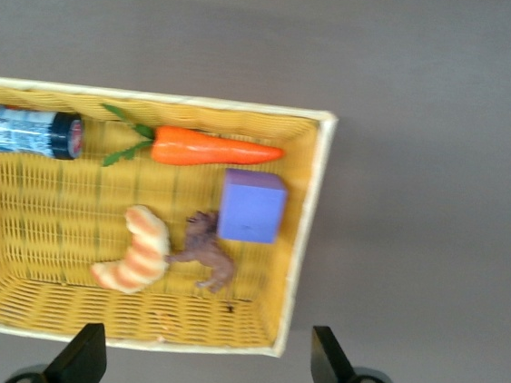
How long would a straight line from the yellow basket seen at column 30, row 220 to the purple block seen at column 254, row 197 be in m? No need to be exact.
0.28 m.
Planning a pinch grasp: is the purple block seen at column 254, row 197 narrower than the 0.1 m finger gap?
Yep.
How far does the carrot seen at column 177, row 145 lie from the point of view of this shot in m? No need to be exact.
0.36 m.
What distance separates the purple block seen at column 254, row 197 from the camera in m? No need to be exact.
0.36 m.
